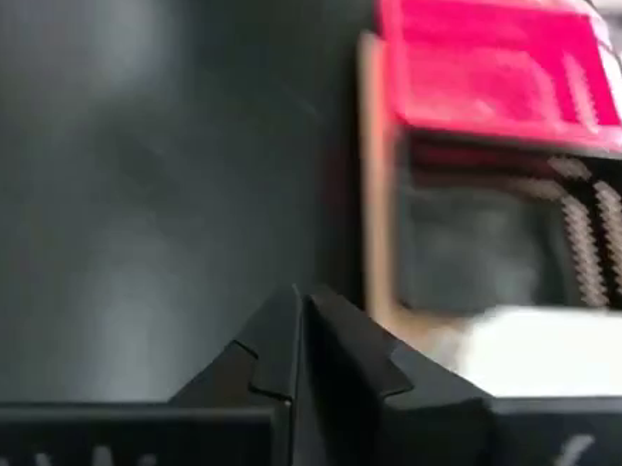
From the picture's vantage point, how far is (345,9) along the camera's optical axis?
46.1 cm

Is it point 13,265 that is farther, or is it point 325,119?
point 325,119

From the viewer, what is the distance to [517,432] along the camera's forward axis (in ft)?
0.12

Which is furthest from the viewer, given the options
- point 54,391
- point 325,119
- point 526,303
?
point 325,119

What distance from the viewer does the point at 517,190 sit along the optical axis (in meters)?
0.36

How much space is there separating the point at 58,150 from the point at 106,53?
0.10m

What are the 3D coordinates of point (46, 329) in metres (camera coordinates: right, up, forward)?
(-0.180, -0.066, 0.297)

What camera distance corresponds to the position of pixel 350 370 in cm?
7.1

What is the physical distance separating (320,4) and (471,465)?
1.589ft

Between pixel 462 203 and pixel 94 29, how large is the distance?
35.1cm

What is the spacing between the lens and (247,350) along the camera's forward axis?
0.07 meters

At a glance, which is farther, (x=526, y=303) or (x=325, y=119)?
(x=325, y=119)

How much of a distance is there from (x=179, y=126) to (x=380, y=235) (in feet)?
0.62

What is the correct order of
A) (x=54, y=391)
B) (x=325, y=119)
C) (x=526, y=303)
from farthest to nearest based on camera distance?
(x=325, y=119) > (x=526, y=303) > (x=54, y=391)

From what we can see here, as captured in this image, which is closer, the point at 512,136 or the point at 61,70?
the point at 512,136

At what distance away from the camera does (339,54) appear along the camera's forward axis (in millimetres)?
437

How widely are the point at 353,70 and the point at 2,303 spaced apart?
0.35 meters

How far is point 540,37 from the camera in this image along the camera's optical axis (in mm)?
380

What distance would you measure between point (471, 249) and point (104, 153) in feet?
0.96

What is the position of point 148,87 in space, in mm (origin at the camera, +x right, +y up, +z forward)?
(-140, 126, 384)

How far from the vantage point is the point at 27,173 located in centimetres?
33.4

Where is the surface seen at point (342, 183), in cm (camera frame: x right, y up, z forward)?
(2.5, 4.1, 38.5)

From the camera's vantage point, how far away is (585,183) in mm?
347
